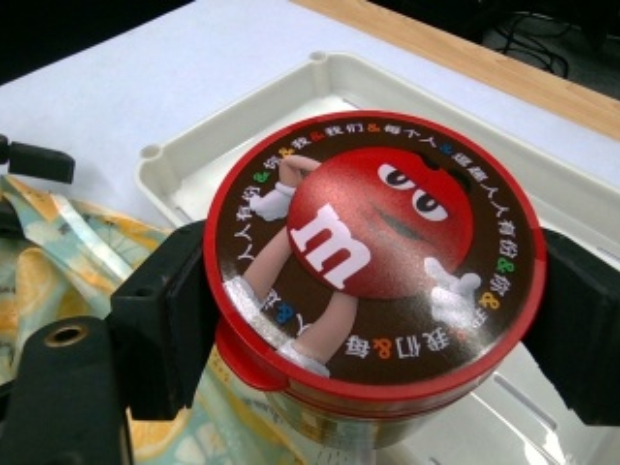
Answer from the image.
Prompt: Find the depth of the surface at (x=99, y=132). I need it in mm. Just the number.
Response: 379

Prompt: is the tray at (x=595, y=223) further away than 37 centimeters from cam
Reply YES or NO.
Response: NO.

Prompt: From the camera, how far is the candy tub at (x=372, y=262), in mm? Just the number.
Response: 79

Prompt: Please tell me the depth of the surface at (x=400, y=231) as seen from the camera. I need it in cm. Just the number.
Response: 8.2

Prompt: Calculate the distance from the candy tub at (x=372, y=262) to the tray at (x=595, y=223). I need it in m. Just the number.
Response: 0.254

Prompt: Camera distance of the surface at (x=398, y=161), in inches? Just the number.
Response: 3.6

